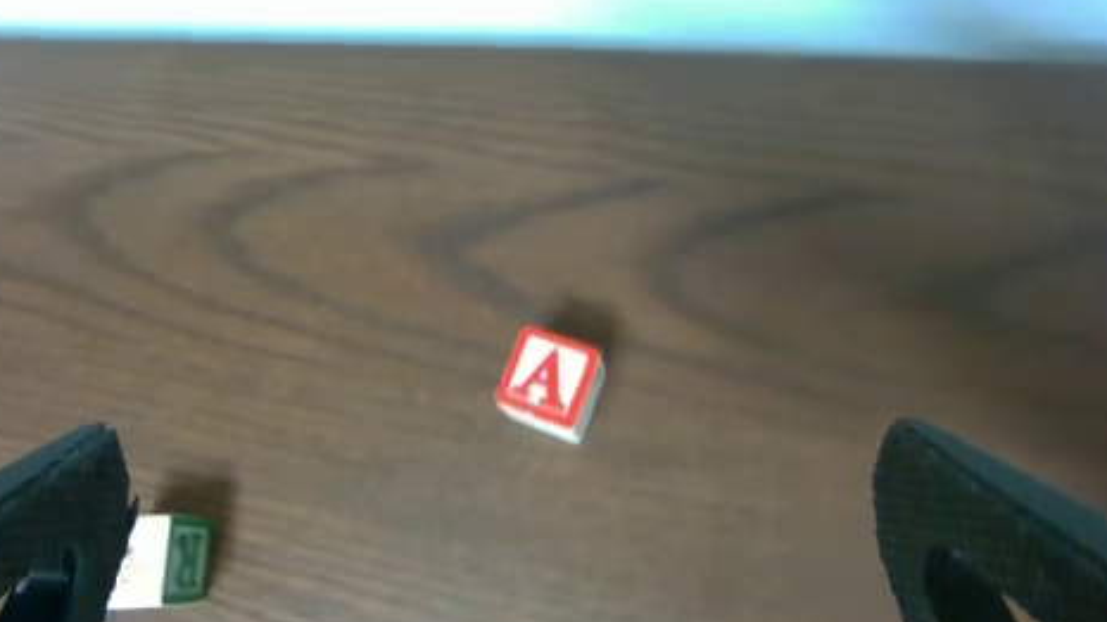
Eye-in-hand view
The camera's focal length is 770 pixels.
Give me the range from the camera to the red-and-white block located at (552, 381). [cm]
From where the picture was taken, the red-and-white block located at (552, 381) is about 26.8cm away.
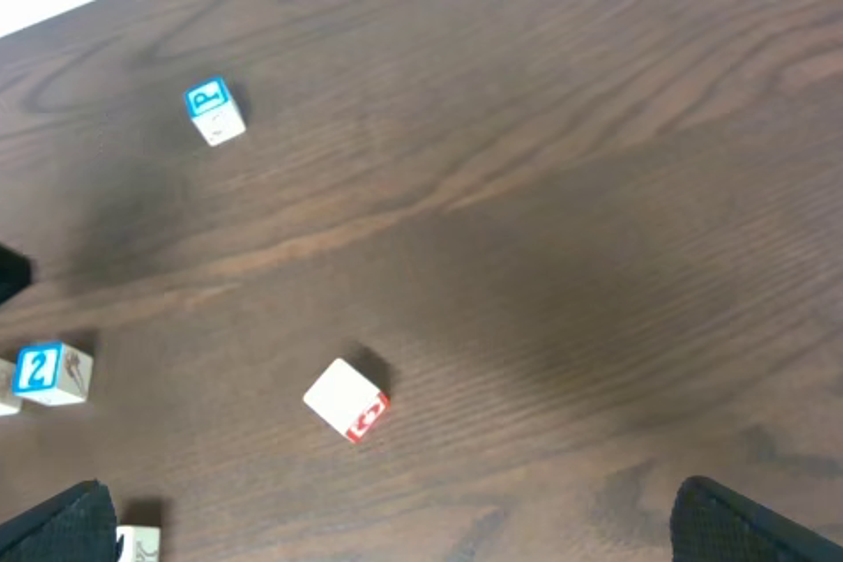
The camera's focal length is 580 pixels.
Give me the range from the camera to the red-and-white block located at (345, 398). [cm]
From where the picture was taken, the red-and-white block located at (345, 398) is about 30.0cm away.
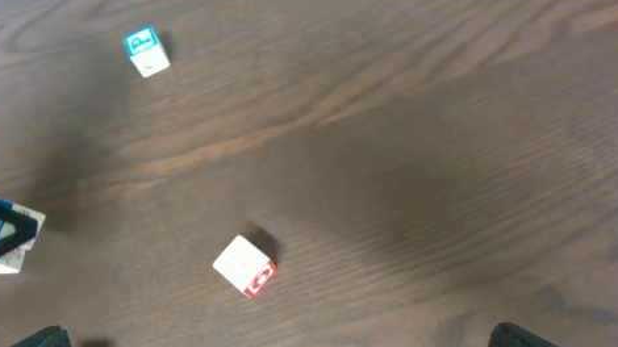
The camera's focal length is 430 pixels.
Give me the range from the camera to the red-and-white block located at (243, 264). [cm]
From where the picture was taken, the red-and-white block located at (243, 264) is about 30.0cm away.
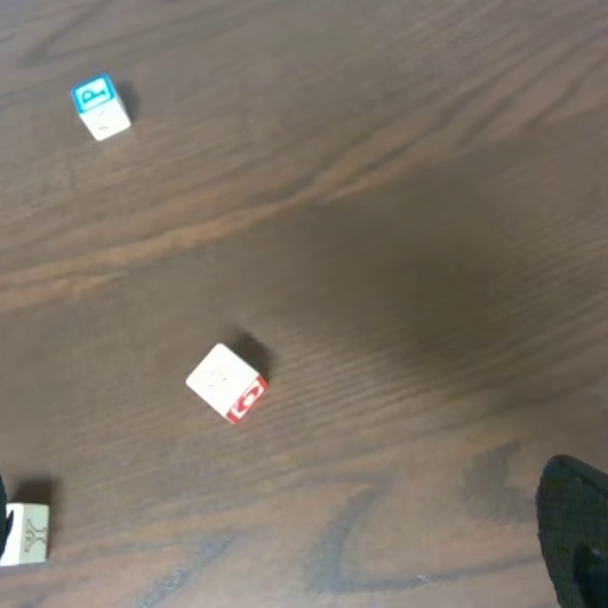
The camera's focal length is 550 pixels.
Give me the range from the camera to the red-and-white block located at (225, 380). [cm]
From where the picture was taken, the red-and-white block located at (225, 380) is about 30.0cm away.
